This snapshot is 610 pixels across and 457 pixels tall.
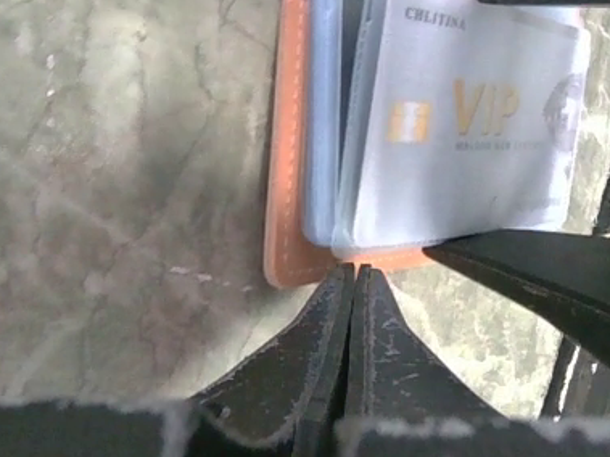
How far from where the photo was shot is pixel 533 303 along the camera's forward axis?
137 millimetres

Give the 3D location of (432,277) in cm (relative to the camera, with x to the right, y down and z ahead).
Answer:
(3.5, 1.3, 18.8)

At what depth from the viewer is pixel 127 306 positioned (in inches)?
5.31

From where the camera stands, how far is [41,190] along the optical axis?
0.120m

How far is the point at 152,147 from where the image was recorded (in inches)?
5.09

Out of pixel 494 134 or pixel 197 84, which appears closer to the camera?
pixel 197 84

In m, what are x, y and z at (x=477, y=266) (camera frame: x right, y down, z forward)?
(0.038, 0.008, 0.149)

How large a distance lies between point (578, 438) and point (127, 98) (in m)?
0.107

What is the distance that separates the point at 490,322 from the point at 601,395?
93 mm

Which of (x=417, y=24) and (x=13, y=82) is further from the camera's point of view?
(x=417, y=24)

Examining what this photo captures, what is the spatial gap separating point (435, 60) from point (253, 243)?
5.4cm

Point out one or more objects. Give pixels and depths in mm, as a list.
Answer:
- marble table (28, 94): 114 mm

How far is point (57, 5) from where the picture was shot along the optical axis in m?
0.113

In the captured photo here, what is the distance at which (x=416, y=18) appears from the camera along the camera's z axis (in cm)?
13.5

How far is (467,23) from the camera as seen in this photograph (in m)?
0.142

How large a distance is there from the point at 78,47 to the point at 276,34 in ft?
0.128

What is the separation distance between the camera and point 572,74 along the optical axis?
17.0cm

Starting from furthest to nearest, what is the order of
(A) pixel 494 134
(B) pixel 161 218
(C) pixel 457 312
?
(C) pixel 457 312, (A) pixel 494 134, (B) pixel 161 218
